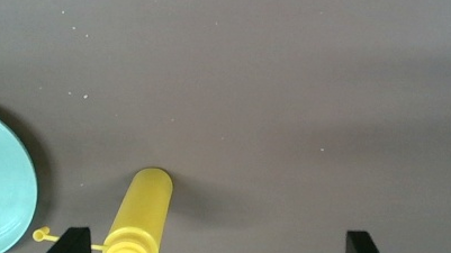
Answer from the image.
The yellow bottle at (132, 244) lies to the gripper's left.
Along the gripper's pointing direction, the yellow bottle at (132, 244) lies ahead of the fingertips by 19 centimeters.
